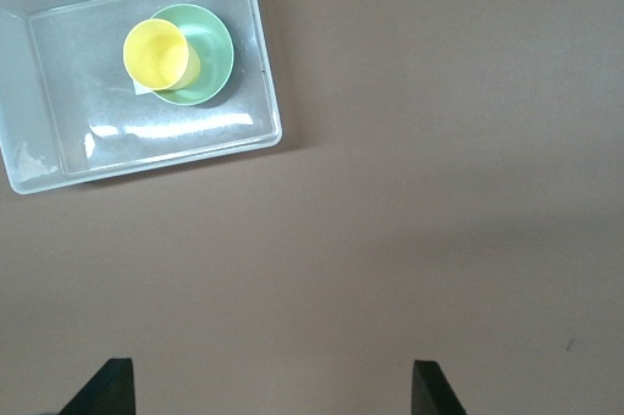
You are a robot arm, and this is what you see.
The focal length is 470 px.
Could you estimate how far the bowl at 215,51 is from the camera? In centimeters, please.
around 61.1 cm

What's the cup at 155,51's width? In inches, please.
around 3.1 in

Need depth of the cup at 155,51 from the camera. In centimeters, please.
around 56.9 cm

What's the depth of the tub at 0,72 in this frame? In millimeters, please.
around 552 mm

